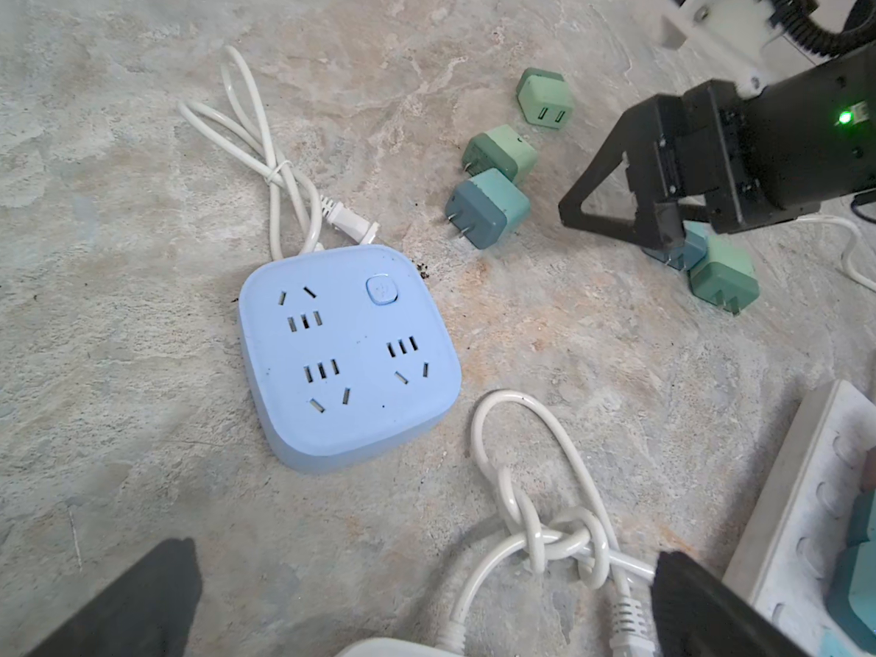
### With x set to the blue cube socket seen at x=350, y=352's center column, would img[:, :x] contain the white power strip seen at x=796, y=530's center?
No.

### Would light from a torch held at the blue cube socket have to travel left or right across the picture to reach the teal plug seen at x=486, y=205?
Right.

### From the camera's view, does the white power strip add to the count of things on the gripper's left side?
No.

